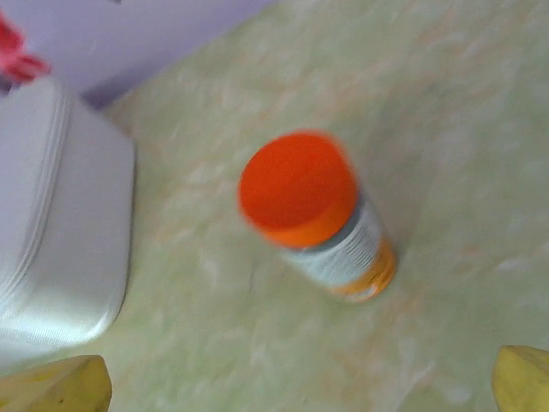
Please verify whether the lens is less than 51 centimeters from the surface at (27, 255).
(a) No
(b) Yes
(b)

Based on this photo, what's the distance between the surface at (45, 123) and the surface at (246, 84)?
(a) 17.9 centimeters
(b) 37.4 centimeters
(a)

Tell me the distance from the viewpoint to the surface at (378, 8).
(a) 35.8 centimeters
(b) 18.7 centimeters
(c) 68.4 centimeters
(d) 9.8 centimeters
(a)

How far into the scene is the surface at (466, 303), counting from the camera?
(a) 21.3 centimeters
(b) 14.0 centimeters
(a)

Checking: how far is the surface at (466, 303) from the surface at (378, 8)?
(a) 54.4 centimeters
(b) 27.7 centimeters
(b)

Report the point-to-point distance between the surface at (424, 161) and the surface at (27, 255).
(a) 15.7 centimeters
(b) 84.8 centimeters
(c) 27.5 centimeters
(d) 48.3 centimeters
(c)

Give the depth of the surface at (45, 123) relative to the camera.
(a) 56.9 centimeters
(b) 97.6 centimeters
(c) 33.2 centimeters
(c)

